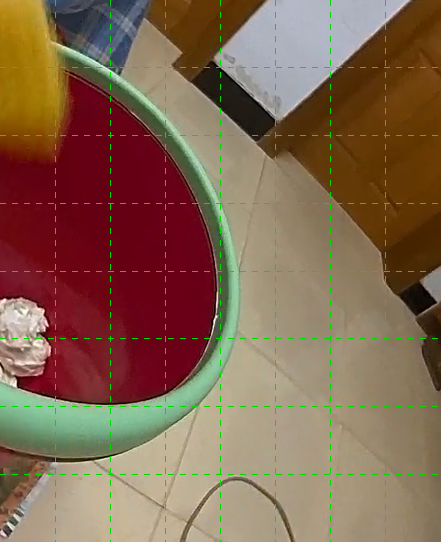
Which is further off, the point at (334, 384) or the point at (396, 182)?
point at (396, 182)
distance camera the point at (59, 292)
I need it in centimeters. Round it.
37
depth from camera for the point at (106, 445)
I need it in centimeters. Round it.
16
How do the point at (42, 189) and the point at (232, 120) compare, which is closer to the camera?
point at (42, 189)
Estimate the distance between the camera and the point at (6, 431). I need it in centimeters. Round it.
13
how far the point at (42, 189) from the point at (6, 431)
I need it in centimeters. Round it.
24
